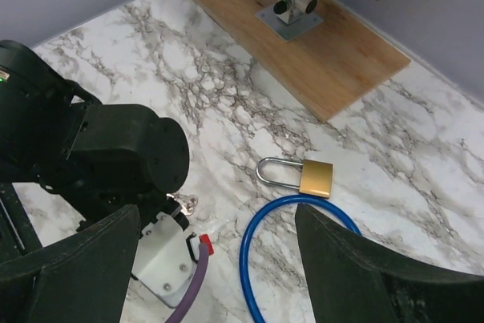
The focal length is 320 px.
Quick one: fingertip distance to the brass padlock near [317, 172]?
The brass padlock near [317, 172] is 353 millimetres away.
